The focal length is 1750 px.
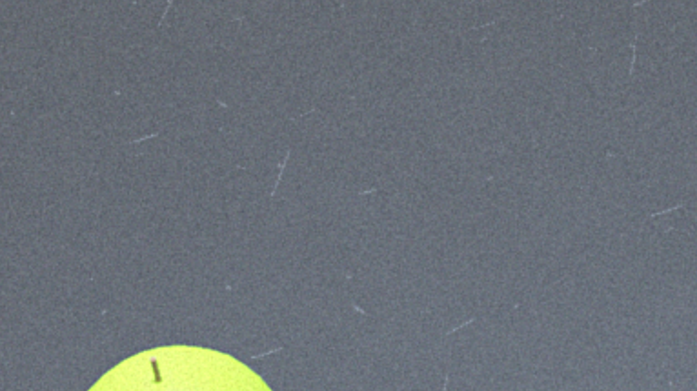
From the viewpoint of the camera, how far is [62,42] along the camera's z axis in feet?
3.10

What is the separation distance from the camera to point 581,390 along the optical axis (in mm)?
672

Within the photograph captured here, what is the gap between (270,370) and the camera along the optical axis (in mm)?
705

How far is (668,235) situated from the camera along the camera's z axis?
2.431ft
